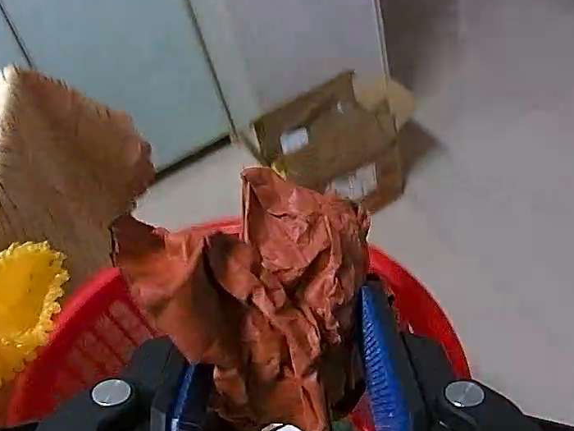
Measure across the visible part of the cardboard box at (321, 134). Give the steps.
Real span ≈ 30.3 cm
Edge pixels: (254, 124), (400, 147)
Apparent span = √((400 - 254)² + (147 - 124)²) = 148 px
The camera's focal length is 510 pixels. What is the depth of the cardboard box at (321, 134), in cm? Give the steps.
Distance from the camera = focal length × real span / apparent span = 510 × 30.3 / 148 = 104.4 cm
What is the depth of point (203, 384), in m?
0.086
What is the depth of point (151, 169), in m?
0.680
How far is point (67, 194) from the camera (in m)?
0.470
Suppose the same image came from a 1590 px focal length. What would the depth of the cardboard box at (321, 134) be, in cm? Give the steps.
Distance from the camera = focal length × real span / apparent span = 1590 × 30.3 / 148 = 325.5 cm
